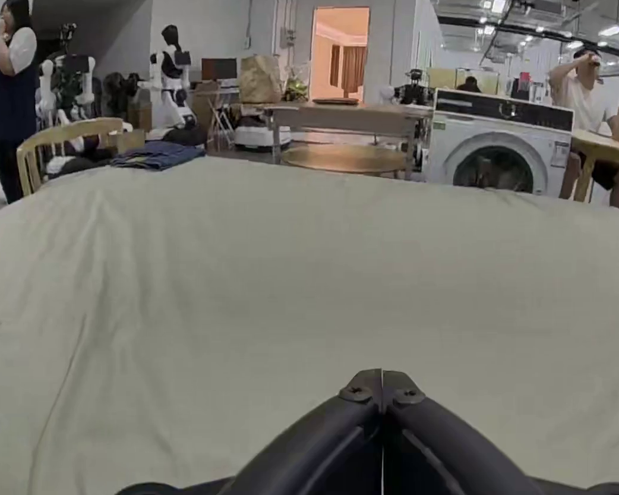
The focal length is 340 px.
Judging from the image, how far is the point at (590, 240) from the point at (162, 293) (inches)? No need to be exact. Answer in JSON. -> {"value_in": 31}
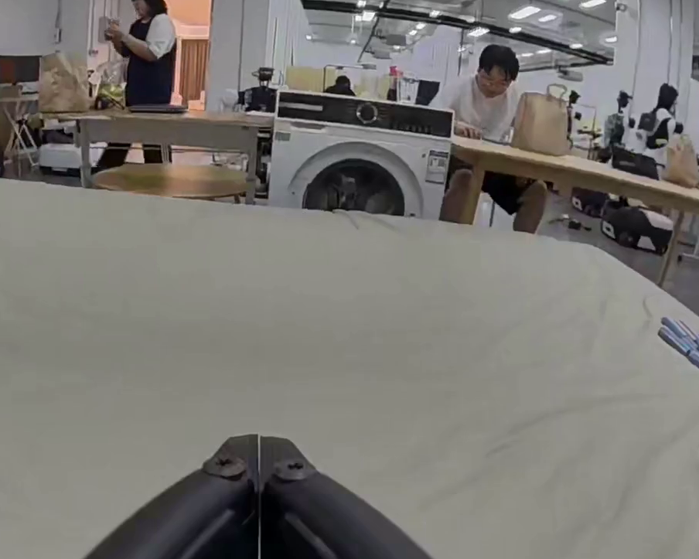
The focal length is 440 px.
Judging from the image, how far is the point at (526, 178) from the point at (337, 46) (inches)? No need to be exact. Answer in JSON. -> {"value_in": 249}
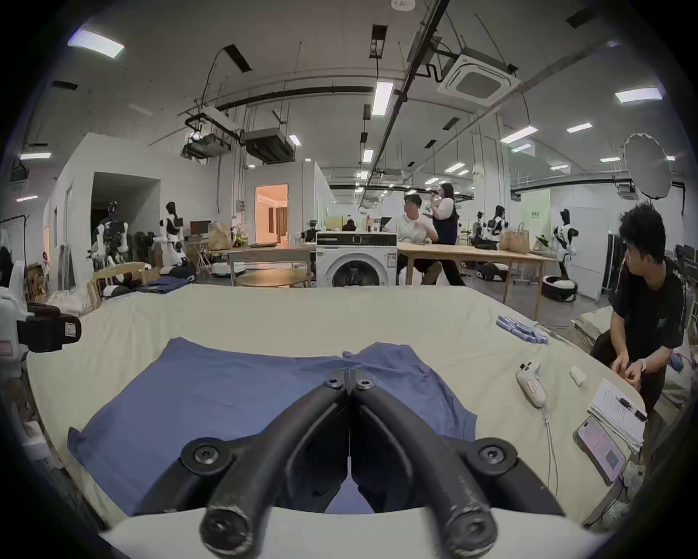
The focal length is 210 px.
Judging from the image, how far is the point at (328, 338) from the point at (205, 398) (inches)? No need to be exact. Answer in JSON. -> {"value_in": 14}
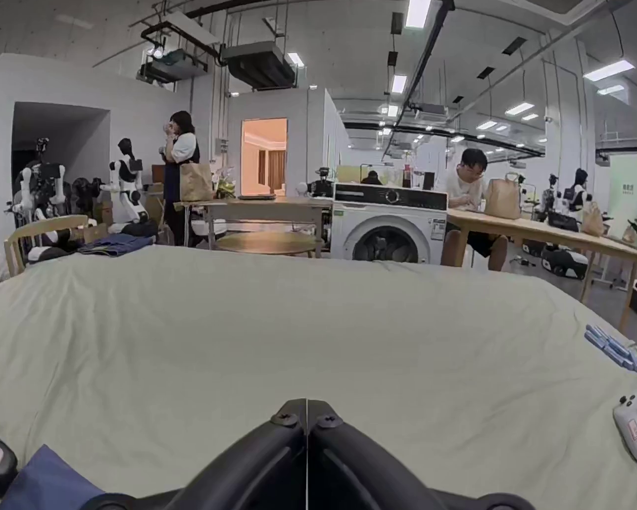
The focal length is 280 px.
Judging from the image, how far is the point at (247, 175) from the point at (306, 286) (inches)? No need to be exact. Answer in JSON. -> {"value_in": 251}
